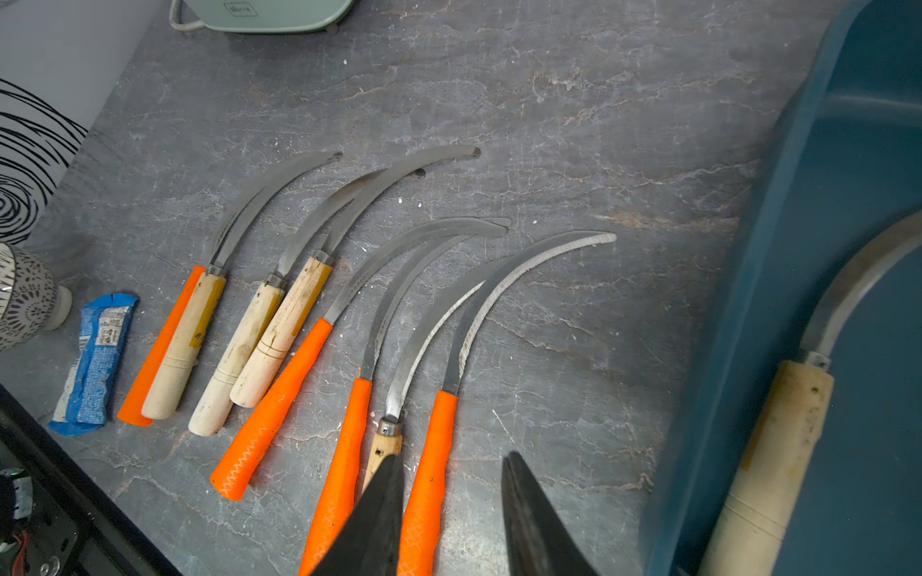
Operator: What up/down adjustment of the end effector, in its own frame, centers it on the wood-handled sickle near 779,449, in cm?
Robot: down by 5.3
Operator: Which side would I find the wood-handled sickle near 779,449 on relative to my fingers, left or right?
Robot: right
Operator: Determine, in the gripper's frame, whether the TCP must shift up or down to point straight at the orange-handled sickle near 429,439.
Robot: down
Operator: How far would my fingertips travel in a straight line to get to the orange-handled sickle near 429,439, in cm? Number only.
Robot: 14.3
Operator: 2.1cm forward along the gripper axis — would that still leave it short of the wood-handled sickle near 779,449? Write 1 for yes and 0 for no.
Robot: 1
